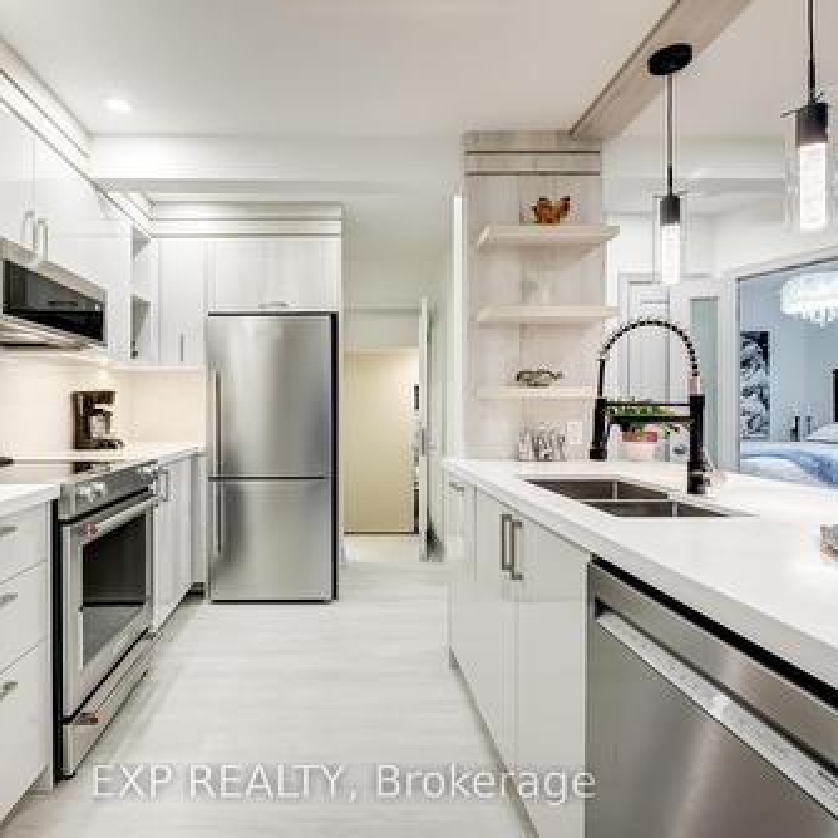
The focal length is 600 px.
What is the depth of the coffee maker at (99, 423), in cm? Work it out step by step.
Edge pixels: (96, 390), (96, 449)
Real size ~ 33.0 cm
Size in the image = 449 - 390 = 59 px
Depth = focal length * real size / size in the image = 600 * 33.0 / 59 = 335.6 cm
